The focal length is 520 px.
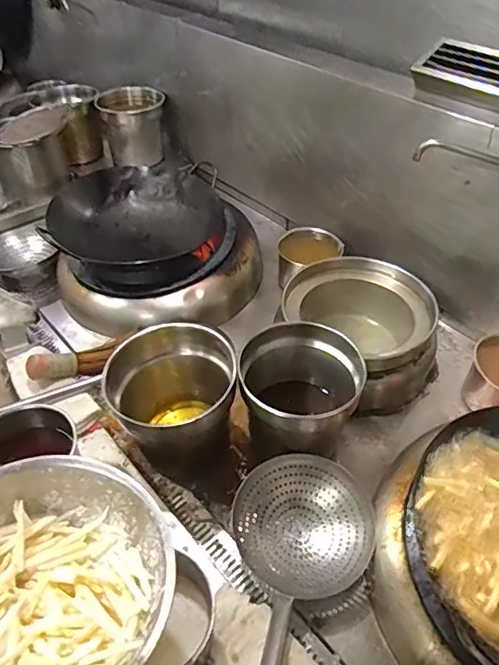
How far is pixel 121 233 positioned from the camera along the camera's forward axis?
144.4 centimetres

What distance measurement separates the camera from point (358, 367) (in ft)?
3.102

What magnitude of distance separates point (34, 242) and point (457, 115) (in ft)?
3.844

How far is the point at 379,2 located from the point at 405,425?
0.985 meters

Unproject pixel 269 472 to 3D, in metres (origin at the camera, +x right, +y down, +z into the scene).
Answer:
(0.036, 0.253, 0.938)

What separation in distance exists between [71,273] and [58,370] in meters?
0.327

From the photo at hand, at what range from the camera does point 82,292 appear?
1.307 metres

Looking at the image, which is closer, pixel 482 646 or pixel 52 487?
pixel 482 646

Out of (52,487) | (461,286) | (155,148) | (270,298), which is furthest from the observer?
(155,148)

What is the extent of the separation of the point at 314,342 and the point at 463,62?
615mm

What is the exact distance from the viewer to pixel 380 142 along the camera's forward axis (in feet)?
4.093

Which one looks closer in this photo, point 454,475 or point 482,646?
point 482,646

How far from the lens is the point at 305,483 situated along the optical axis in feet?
3.043

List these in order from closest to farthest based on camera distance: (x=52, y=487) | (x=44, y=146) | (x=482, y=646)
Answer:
(x=482, y=646) < (x=52, y=487) < (x=44, y=146)

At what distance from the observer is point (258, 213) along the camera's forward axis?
1667 millimetres

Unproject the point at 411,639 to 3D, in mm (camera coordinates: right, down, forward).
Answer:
(230, 437, 738)

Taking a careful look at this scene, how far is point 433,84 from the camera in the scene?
3.395ft

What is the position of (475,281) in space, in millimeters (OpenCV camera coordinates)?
(495, -113, 1134)

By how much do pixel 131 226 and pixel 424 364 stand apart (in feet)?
2.833

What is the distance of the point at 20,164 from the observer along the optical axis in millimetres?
1553

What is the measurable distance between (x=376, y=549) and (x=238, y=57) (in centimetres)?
125.5

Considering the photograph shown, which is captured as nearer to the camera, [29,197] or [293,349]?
[293,349]

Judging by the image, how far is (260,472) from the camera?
3.069 feet
